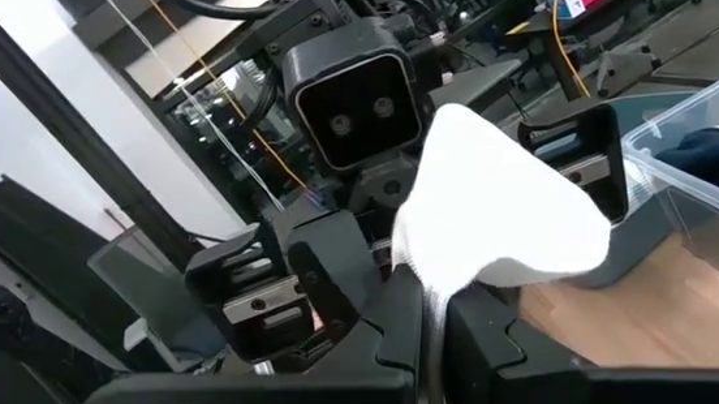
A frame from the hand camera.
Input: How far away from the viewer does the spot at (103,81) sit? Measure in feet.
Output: about 11.2 ft
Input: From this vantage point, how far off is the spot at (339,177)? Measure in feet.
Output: about 0.6 ft
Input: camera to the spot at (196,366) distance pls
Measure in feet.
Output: about 7.2 ft
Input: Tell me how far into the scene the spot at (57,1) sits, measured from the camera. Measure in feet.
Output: about 10.8 ft
